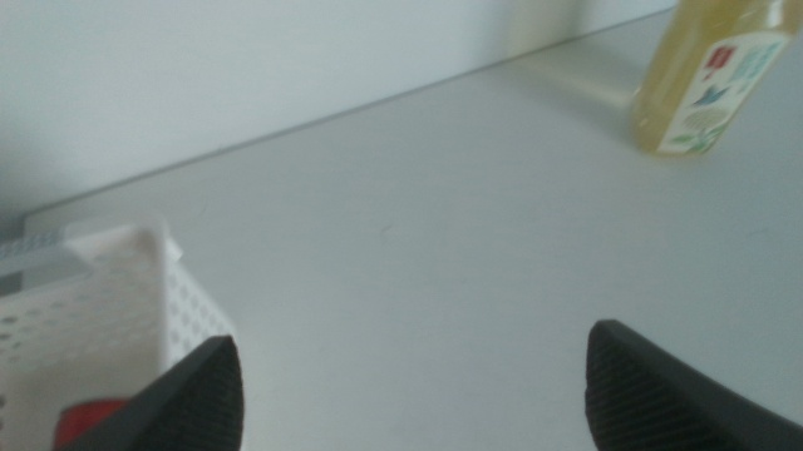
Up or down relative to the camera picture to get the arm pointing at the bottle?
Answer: up
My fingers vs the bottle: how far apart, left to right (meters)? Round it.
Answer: right by 0.18
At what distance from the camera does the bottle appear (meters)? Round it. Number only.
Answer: 0.32
